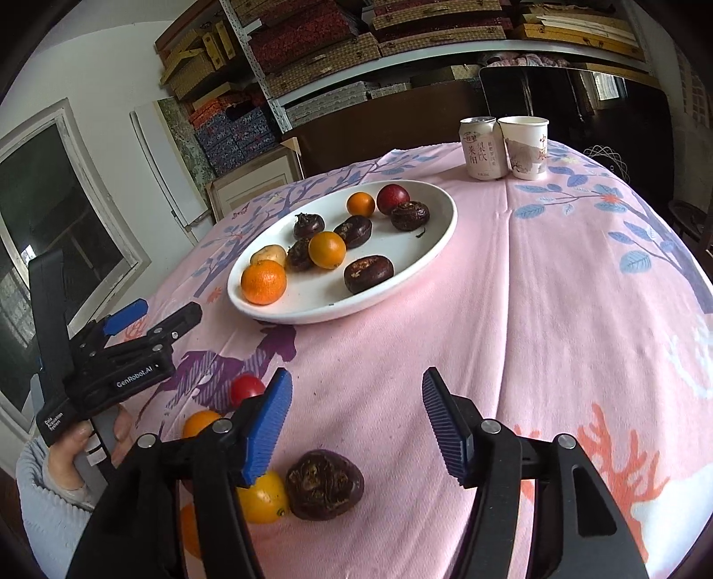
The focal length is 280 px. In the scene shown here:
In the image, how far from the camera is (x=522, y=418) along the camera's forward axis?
118 millimetres

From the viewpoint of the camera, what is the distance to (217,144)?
4.134 ft

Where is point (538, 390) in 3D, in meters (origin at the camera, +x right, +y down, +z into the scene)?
(0.101, 0.048, 0.124)

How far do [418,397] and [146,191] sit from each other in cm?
158.6

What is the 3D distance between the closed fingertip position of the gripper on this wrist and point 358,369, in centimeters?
5.9

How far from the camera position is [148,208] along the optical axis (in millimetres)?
1063

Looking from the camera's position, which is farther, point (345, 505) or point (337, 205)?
point (337, 205)

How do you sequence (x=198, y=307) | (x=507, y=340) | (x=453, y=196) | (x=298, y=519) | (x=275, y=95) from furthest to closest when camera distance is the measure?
(x=275, y=95) → (x=453, y=196) → (x=198, y=307) → (x=507, y=340) → (x=298, y=519)

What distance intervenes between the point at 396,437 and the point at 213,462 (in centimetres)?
10.9

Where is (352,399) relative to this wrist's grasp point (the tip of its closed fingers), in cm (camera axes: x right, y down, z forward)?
(-0.5, 2.6, 4.2)

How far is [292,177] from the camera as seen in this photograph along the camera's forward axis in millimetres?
1176

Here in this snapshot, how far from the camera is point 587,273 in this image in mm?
157

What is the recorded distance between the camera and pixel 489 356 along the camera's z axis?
154mm

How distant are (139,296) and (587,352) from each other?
154.6 cm

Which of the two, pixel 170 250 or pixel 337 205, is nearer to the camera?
pixel 337 205

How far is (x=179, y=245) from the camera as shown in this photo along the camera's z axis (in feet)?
4.158

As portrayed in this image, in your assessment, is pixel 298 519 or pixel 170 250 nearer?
pixel 298 519

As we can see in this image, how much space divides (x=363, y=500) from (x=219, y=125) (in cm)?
173.2

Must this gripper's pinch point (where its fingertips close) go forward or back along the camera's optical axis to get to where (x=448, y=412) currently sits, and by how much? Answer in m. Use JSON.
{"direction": "back", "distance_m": 0.045}

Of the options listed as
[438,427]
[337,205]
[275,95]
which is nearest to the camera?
[438,427]

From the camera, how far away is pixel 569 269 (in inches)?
6.64

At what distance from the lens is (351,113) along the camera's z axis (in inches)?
38.27

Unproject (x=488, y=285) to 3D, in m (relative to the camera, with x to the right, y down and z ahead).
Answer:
(0.101, -0.015, 0.197)

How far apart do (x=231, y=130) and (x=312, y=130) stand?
1.774ft

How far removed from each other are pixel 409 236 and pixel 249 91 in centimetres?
185.4

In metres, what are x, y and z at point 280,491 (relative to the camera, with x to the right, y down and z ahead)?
(-0.042, 0.099, 0.117)

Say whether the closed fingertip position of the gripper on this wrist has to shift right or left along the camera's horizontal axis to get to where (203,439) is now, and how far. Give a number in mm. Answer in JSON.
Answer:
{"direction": "left", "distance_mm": 48}
